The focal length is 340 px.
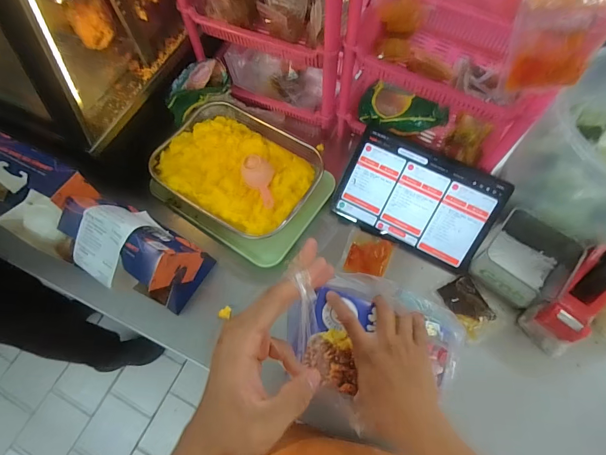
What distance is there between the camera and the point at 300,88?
699 mm

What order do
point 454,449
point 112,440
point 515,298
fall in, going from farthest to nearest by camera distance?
point 112,440 > point 515,298 > point 454,449

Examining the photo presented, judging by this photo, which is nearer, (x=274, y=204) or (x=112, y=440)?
(x=274, y=204)

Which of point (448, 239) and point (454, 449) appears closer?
point (454, 449)

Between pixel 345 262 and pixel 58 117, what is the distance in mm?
491

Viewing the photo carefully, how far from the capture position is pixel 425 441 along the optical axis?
301 millimetres

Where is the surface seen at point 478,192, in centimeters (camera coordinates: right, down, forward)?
(28.2, -5.5, 54.1)

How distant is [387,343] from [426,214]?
27.8cm

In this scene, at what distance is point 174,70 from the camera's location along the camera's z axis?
658 mm

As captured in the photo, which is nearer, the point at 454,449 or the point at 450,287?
the point at 454,449

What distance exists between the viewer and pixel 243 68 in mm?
698

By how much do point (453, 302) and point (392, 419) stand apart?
11.48 inches

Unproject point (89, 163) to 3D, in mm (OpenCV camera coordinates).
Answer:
(-366, -110, 581)

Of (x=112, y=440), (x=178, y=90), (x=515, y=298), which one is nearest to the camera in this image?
(x=515, y=298)

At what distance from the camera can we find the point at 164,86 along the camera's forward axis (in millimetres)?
649

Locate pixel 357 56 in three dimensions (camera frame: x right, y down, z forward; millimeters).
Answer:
(83, -260, 516)

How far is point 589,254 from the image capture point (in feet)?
1.622

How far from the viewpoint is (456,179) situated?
0.551m

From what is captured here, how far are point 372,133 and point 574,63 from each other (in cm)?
27.8

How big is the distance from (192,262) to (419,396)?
0.355m

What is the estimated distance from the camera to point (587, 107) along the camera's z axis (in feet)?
1.834

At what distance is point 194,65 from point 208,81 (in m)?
0.034

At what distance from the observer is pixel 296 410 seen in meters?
0.227
